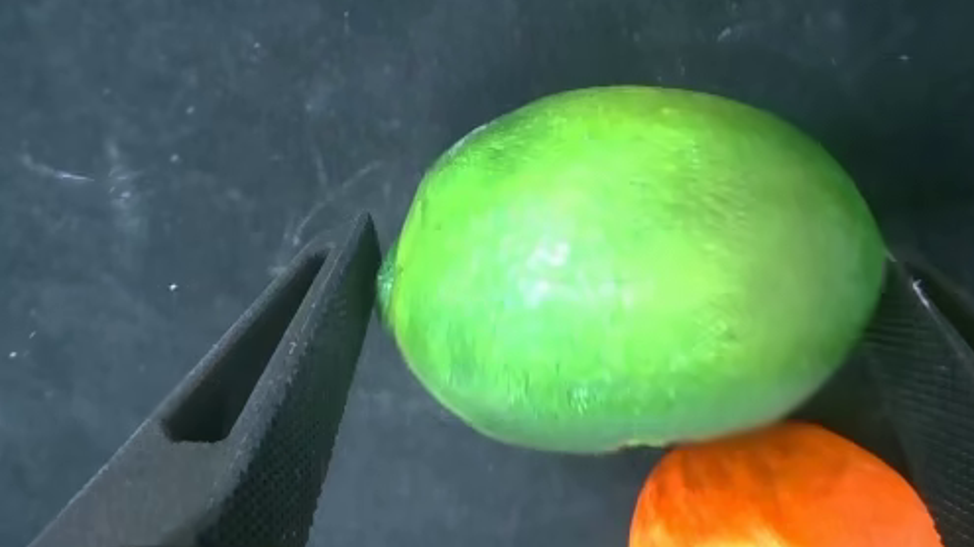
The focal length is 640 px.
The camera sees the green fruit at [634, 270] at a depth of 8.5 centimetres.
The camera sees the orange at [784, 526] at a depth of 13.3 centimetres.
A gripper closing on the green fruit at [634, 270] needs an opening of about 5.3 centimetres.
